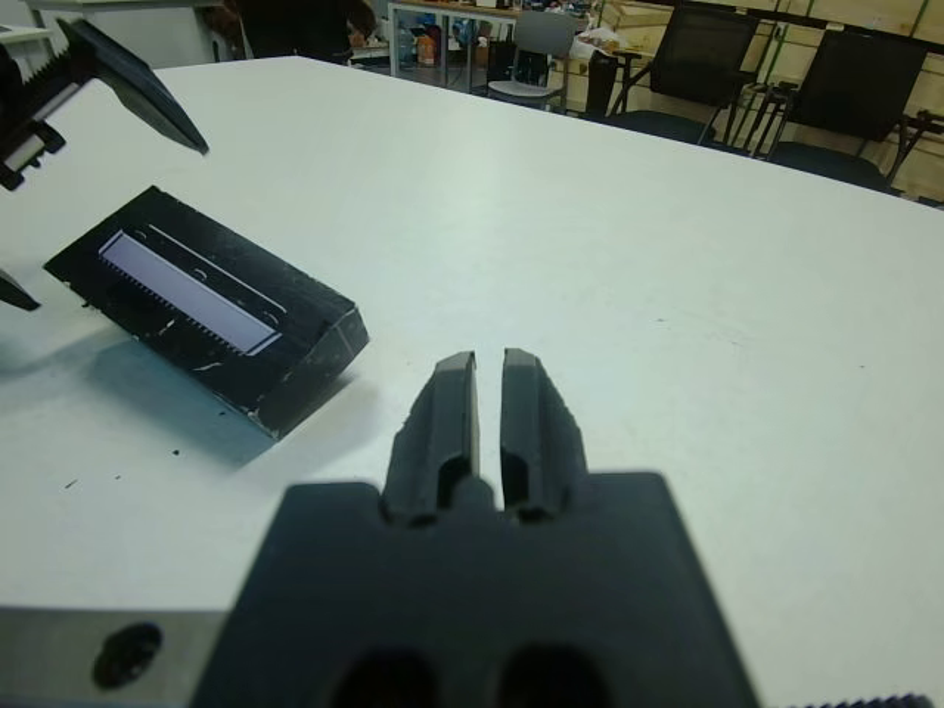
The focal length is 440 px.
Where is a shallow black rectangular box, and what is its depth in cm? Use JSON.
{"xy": [254, 328], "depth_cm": 15.1}
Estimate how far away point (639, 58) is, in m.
2.272
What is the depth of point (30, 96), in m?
0.166
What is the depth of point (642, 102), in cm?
244.3
